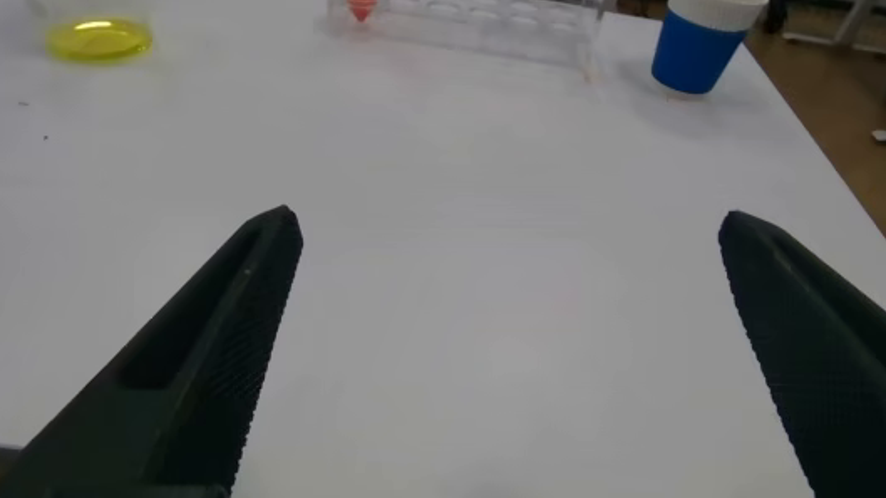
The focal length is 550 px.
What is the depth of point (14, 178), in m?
0.31
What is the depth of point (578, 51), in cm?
51.4
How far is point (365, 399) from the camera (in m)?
0.24
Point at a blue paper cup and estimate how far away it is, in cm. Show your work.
Position in the image: (717, 2)
Opposite edges: (664, 23), (740, 42)
Span in pixels = √((740 - 664)² + (42 - 23)²) = 78 px
Physical span ≈ 6.5 cm
Distance = focal length × physical span / span in pixels = 550 × 6.5 / 78 = 45.8 cm
